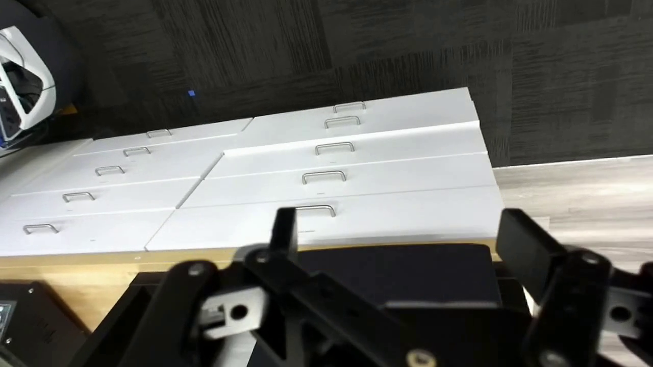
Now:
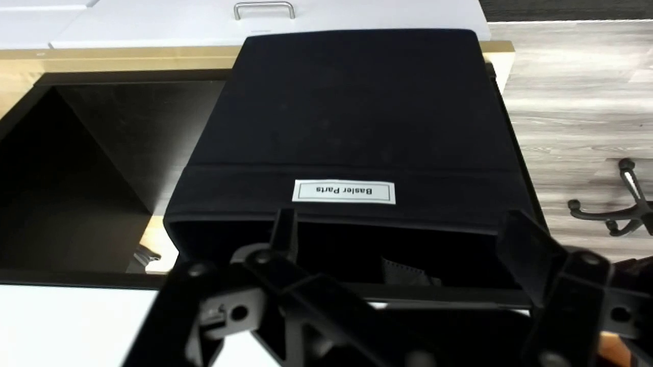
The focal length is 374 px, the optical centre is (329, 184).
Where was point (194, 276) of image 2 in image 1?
on the gripper
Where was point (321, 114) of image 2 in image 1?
hidden
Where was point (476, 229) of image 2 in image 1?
out of view
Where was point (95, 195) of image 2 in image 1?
out of view
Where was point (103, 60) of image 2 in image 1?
hidden
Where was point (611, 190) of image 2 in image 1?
out of view
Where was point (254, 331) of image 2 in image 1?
on the gripper
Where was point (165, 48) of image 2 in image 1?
[230, 250]
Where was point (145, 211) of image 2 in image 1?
out of view
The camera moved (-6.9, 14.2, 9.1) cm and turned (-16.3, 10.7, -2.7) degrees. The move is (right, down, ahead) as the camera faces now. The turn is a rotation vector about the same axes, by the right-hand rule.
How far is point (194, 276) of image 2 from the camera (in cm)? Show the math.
Match in image 1: it moves with the camera, so can't triangulate
Depth by eye ~ 10.4 cm
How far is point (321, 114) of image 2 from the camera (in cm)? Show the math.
Match in image 1: hidden, so can't triangulate
Depth by eye ~ 40.5 cm
